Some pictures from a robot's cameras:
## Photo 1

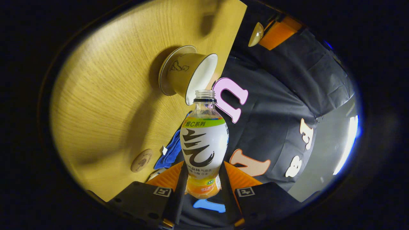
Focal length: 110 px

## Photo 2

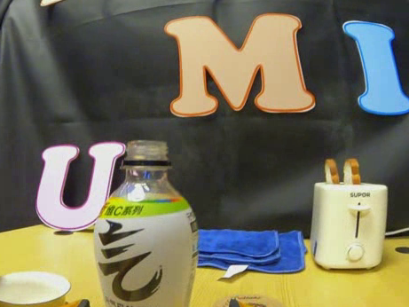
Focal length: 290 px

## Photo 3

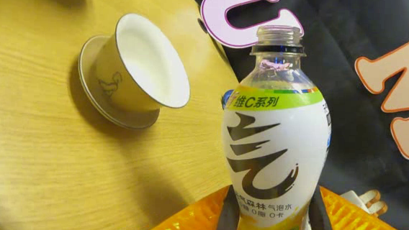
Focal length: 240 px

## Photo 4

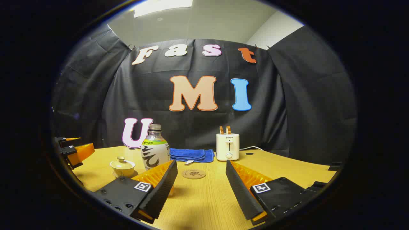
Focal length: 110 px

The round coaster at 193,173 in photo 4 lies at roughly 13.5 in from the camera.
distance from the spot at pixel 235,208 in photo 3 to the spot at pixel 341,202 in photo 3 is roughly 2.3 in
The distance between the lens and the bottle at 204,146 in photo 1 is 3.7 in.
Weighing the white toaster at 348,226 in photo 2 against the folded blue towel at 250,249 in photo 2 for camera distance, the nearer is the white toaster.
